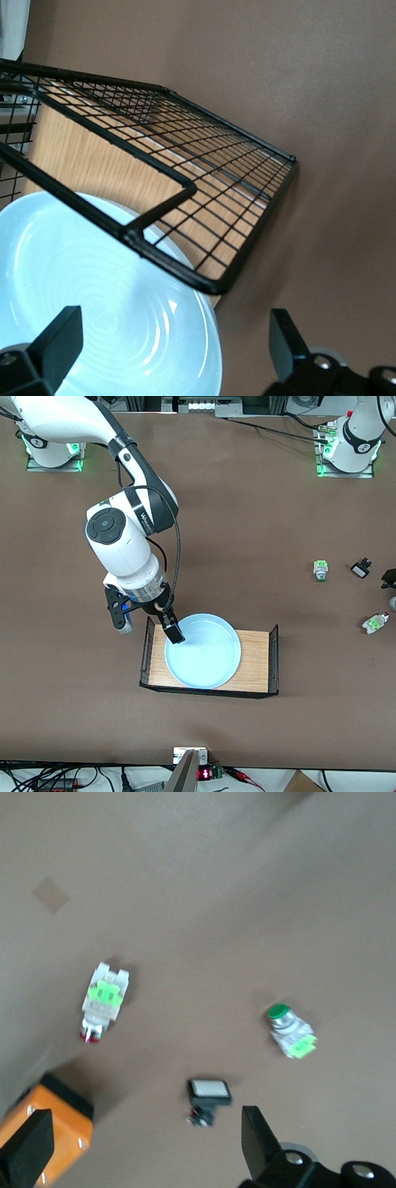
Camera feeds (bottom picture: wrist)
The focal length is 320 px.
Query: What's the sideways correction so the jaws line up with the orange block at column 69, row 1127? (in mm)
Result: Left: 91mm.
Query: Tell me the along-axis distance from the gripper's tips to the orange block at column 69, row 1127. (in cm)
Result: Roughly 15.0cm.
